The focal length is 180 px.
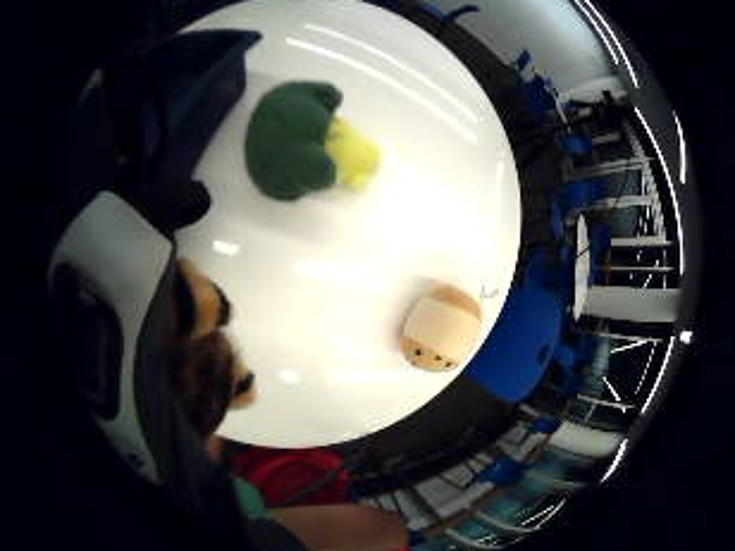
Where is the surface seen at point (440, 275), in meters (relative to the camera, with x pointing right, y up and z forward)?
(0.122, -0.001, 0.291)

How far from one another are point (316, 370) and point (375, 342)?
94mm

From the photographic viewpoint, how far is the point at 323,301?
22.1 cm

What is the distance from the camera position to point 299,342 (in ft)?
0.70

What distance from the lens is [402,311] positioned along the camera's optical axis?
0.27m

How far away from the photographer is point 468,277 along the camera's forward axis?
1.047 ft

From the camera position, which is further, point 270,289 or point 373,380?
point 373,380

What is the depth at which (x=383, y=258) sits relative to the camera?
0.808 ft

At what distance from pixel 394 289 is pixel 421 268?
56 mm

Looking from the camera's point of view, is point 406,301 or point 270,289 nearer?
point 270,289

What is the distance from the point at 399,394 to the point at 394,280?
8.41 inches

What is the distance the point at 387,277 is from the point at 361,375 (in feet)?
0.50

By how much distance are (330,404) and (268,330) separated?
154 mm

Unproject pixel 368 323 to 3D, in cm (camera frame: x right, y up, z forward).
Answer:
(0.2, -6.7, 24.8)

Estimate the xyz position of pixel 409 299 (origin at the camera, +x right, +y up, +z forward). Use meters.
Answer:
(0.064, -0.037, 0.272)

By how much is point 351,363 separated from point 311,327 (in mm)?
82

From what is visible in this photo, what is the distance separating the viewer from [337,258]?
0.728 feet

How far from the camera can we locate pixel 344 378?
0.797 ft

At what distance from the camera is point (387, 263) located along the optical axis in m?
0.25

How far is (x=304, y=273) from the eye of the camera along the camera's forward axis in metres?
0.21
